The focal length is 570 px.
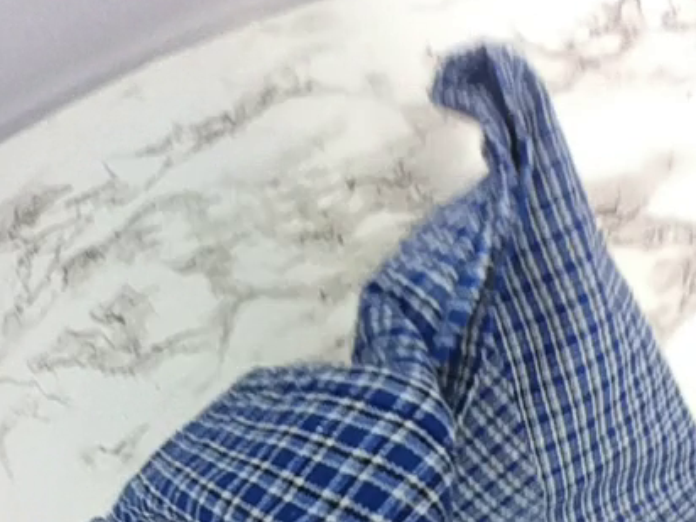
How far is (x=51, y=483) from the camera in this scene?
0.214 metres

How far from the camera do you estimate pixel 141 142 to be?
28.8cm

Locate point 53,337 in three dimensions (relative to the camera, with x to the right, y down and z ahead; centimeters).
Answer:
(-14.1, 3.4, 24.5)

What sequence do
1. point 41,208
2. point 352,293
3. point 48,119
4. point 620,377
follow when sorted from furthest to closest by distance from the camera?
point 48,119 > point 41,208 > point 352,293 > point 620,377

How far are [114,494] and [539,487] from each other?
0.169 metres

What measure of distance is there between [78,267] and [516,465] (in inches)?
8.56

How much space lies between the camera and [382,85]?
11.15 inches

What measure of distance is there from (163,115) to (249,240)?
0.327 ft

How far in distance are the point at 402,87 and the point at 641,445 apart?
0.198 metres

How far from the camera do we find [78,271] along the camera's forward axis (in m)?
0.259

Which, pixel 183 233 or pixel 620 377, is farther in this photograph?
pixel 183 233

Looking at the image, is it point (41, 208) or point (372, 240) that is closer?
point (372, 240)

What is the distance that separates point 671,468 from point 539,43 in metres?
0.221

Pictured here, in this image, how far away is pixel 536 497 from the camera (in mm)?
173

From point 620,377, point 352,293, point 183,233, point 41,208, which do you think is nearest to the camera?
point 620,377

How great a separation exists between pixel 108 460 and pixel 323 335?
4.20 inches

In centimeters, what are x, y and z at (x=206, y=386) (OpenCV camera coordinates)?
(-5.8, 5.1, 22.6)

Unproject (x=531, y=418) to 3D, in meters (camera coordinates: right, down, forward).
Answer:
(0.061, 0.051, 0.177)

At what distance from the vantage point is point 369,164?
263 millimetres

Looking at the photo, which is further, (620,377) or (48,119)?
(48,119)

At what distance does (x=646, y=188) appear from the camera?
24.1cm

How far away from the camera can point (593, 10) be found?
29.4 centimetres

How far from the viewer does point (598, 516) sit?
17.0cm
